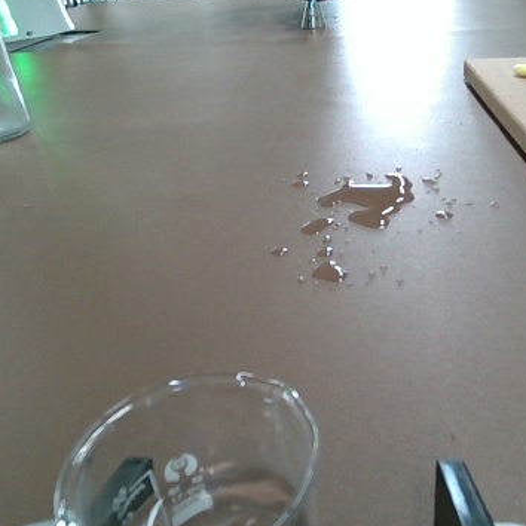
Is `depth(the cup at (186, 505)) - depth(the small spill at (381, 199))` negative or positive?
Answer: Negative
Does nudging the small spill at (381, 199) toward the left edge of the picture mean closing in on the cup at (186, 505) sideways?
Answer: Yes
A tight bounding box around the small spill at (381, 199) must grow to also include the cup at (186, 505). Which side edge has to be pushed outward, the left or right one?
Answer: Left
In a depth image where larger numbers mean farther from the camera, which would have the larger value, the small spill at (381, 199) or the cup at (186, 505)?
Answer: The small spill
